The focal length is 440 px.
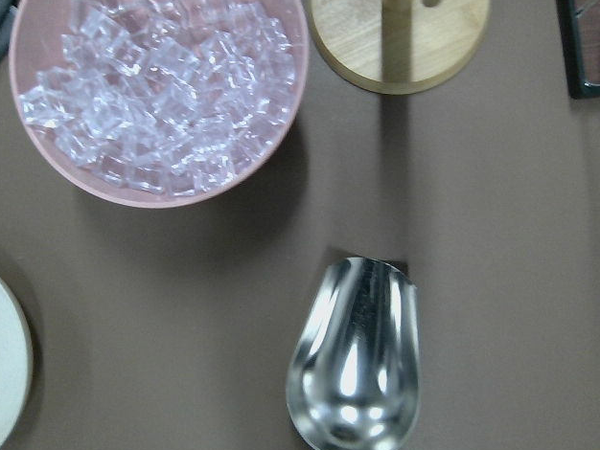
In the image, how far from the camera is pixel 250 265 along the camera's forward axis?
373 mm

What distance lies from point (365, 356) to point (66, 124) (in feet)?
0.878

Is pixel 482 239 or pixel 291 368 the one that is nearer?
pixel 291 368

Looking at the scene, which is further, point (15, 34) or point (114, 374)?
point (114, 374)

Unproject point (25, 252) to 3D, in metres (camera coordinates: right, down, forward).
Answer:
(-0.242, 0.024, 0.391)

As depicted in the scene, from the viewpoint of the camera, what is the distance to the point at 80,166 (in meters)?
0.301

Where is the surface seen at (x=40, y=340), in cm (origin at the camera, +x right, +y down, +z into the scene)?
(-22.6, 10.1, 38.7)

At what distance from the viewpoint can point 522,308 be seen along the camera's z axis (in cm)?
35.4

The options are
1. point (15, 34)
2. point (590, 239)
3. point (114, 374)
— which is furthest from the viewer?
point (114, 374)

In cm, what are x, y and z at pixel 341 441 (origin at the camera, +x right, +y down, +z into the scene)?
(3.0, 15.5, 31.6)

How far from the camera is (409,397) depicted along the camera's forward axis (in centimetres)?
32.4

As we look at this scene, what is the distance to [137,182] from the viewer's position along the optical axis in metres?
0.309

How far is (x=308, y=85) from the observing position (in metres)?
0.375

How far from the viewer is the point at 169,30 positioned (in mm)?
334

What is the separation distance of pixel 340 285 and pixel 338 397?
0.265 feet

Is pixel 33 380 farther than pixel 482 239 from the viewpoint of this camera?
Yes

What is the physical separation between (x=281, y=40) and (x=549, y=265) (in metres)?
0.271

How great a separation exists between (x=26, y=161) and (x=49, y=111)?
4.59 inches

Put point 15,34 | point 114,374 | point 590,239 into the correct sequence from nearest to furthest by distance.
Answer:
point 15,34 < point 590,239 < point 114,374

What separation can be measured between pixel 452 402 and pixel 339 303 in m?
0.126

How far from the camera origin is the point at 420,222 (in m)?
0.363

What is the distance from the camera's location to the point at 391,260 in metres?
0.364

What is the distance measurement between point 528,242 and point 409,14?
0.685 ft
